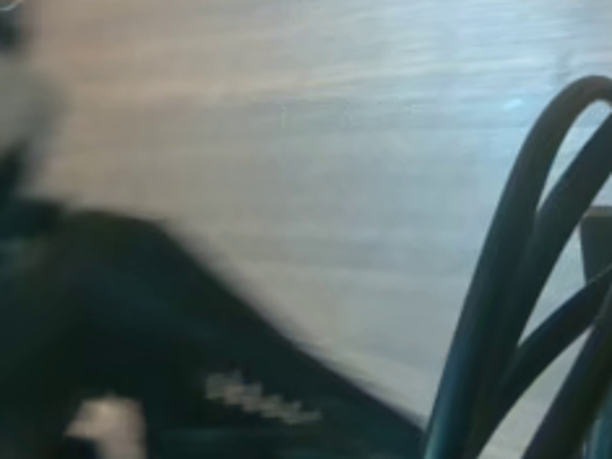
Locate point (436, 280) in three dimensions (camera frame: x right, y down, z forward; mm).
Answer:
(59, 23, 369)

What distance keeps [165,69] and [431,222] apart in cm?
22.5

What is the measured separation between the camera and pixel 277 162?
17.66 inches

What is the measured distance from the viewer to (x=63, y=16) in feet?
2.019

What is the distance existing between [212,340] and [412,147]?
0.763 ft

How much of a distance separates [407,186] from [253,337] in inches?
8.94

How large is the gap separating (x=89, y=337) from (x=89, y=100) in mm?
441

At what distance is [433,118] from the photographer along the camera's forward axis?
14.63 inches

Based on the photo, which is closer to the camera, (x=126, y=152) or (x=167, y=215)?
(x=167, y=215)

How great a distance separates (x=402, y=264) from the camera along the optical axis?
1.262 ft

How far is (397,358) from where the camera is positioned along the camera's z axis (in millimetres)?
386

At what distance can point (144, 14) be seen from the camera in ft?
1.775

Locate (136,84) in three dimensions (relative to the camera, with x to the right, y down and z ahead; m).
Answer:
(-0.103, -0.090, 0.548)

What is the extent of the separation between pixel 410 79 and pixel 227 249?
0.153 metres

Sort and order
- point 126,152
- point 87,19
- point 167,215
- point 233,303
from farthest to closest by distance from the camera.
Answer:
point 87,19 → point 126,152 → point 167,215 → point 233,303

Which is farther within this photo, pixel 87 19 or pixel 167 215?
pixel 87 19

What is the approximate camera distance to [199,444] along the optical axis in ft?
0.620

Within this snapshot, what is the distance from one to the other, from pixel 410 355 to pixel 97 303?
0.770ft

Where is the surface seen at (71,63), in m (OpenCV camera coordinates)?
(-0.157, -0.113, 0.606)

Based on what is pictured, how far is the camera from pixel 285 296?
443mm

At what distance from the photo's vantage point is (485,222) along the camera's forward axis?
0.349 meters

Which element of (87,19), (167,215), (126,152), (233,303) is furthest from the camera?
(87,19)

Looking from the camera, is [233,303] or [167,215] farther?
[167,215]
